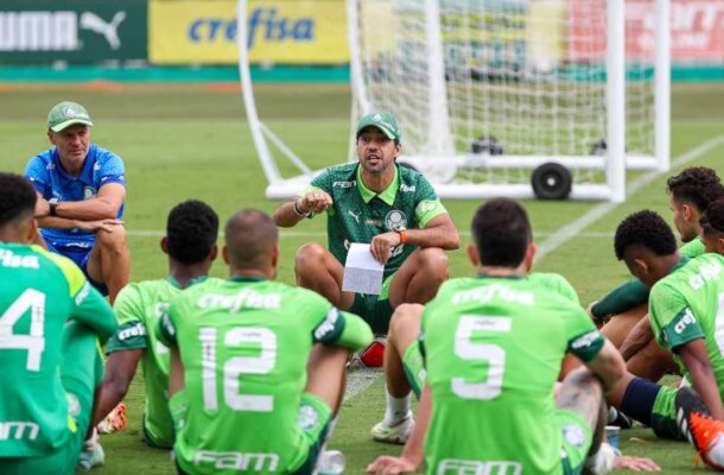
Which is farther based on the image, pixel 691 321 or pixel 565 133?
pixel 565 133

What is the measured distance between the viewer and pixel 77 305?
1062cm

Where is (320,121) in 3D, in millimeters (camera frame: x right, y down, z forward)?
(-706, -1974, 52094)

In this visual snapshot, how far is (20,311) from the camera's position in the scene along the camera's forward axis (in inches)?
403

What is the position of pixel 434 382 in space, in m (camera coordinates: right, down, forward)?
(0.24, 0.47, 9.98)

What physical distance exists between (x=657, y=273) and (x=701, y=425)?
2.52ft

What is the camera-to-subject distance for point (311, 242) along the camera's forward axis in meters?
24.9

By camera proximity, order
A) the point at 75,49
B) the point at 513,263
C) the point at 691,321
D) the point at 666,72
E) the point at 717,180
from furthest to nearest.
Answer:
1. the point at 75,49
2. the point at 666,72
3. the point at 717,180
4. the point at 691,321
5. the point at 513,263

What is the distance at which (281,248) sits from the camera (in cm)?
2473

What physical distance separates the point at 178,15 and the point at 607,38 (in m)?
38.6

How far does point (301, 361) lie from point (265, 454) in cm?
34

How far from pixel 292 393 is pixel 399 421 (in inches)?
105

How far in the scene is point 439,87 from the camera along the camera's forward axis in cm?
3509

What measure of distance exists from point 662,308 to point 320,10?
2155 inches

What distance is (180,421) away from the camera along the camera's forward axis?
10.5 meters

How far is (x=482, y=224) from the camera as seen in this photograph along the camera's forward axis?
10.0 meters

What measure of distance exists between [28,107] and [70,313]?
47.3 m

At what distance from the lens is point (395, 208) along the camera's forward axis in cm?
1584

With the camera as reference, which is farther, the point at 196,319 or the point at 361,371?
the point at 361,371

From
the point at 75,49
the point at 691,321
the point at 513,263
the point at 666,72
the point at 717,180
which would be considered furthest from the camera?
the point at 75,49

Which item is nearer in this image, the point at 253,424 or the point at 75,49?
the point at 253,424

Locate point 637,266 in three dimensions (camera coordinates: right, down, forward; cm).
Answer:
(112, 12, 1245)

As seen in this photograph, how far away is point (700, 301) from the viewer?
39.9 feet
